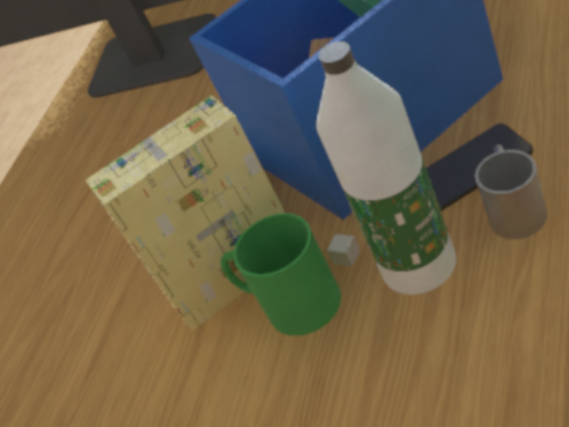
Prompt: Tell me: the phone at [465, 160] or the bottle at [383, 174], which is nearer the camera? Tell me briefly.
Response: Closer: the bottle

Prompt: Which is nearer in depth, the mug at [514, 206] or the spot at [39, 14]? Tell me briefly.
Response: Should be the mug at [514, 206].

Prompt: Need to know the nearer one: the spot at [289, 53] or the spot at [187, 53]. Answer in a sentence.
Response: The closer one is the spot at [289, 53].

